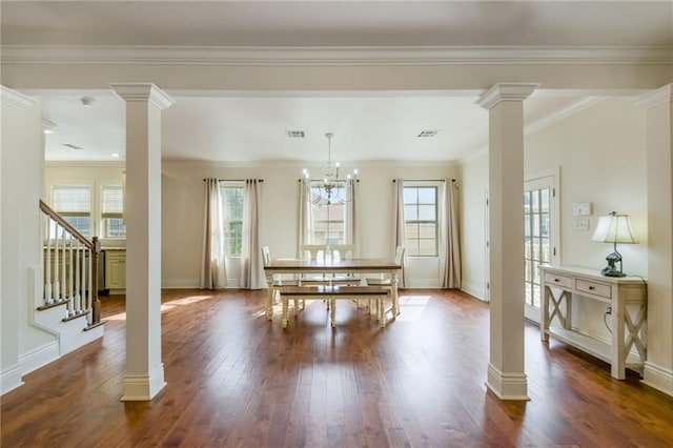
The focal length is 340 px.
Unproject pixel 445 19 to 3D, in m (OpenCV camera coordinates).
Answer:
(0.71, -1.33, 2.20)

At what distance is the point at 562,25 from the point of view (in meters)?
2.28

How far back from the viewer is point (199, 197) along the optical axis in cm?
700

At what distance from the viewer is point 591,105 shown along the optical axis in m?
3.51

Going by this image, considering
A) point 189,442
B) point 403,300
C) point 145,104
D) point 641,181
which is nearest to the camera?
point 189,442

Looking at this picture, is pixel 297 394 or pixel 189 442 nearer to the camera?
pixel 189 442

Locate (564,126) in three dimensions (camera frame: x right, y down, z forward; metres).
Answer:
(2.64, -1.13, 3.92)

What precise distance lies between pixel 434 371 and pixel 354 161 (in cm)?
464

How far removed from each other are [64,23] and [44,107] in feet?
6.88

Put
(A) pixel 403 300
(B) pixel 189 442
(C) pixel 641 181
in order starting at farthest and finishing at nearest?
(A) pixel 403 300
(C) pixel 641 181
(B) pixel 189 442

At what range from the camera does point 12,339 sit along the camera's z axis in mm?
2615

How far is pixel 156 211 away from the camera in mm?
2568

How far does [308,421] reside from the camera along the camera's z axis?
2.17 meters

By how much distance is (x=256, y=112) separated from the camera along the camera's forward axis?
3.89 meters

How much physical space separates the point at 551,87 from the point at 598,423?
233 cm

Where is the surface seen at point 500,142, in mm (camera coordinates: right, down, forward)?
(1210, -603, 2506)

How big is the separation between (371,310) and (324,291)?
1.09m

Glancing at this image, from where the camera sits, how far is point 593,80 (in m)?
2.58

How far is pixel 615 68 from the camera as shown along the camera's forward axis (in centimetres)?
259

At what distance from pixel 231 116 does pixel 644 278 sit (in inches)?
174

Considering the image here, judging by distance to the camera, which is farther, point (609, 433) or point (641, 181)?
point (641, 181)

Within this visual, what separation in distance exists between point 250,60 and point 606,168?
348 centimetres

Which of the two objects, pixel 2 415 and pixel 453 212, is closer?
pixel 2 415
